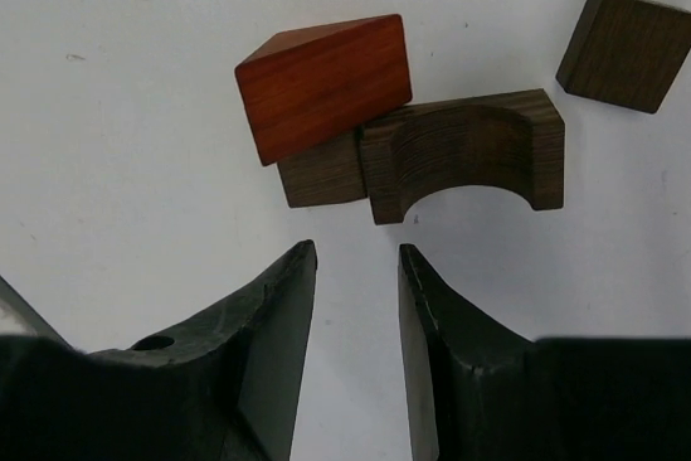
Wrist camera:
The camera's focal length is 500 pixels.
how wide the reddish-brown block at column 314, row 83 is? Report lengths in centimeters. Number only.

3.2

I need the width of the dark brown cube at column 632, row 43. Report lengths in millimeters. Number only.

31

